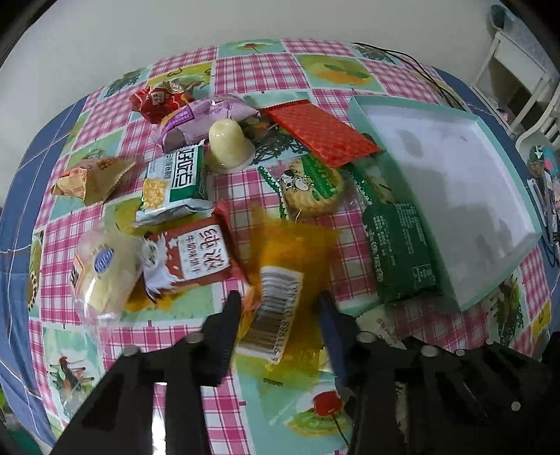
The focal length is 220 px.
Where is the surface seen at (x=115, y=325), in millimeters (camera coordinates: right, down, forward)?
(-137, 79, 131)

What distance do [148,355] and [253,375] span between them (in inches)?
3.38

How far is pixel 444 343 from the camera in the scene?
13.0 centimetres

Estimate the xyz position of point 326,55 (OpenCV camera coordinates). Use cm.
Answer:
(7.9, -29.4, 28.6)

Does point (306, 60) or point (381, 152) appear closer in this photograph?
point (381, 152)

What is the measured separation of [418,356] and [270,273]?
80 mm

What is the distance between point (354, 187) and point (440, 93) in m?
0.357

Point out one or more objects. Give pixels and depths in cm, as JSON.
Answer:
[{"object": "orange packet", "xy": [293, 252], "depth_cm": 11.6}]

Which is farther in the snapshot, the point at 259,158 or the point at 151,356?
the point at 259,158

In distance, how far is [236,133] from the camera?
168mm

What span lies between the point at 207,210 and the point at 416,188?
197mm

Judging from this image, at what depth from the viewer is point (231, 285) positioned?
150mm

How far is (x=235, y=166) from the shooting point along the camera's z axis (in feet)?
0.619

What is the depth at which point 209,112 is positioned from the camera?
0.178 metres

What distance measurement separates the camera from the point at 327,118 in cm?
19.4

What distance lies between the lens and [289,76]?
0.821 feet

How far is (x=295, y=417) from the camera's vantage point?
109 millimetres

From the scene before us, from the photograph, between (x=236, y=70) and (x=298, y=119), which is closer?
(x=298, y=119)
